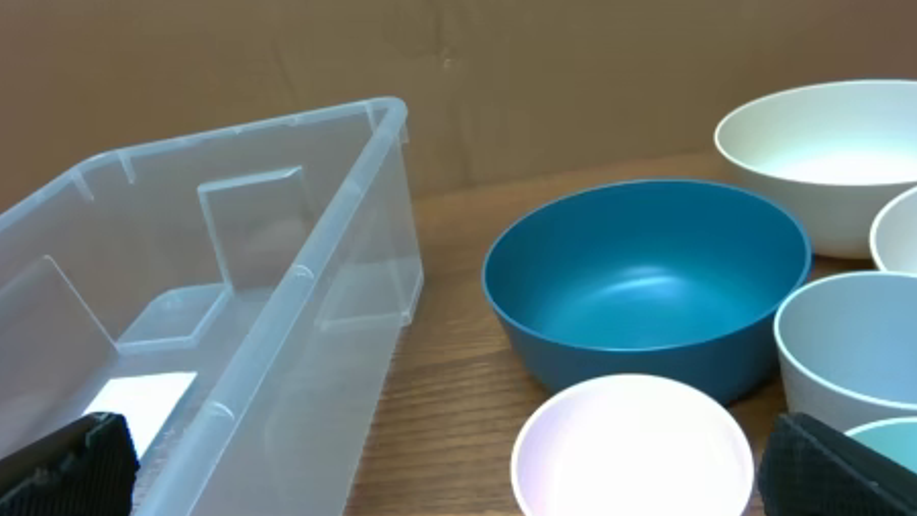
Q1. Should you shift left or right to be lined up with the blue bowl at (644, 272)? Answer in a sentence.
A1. It's right for the blue bowl at (644, 272).

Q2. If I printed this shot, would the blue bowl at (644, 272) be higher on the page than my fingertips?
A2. Yes.

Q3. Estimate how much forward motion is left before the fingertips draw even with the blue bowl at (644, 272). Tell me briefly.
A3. 30.0 cm in the pointing direction.

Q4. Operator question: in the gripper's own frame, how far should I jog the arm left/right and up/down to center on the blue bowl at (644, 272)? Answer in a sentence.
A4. Shift 13.1 cm right and 14.3 cm down.

